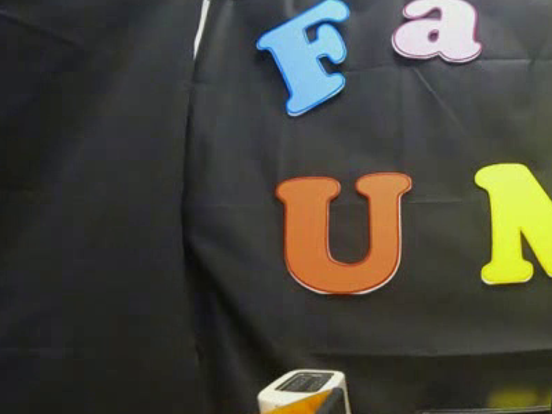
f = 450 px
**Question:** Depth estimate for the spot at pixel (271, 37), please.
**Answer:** ~45.1 inches

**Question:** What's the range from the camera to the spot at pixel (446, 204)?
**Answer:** ~34.3 inches

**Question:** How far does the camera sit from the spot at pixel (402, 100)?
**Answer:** ~38.2 inches

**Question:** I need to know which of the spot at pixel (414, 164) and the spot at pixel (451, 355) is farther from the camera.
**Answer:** the spot at pixel (414, 164)

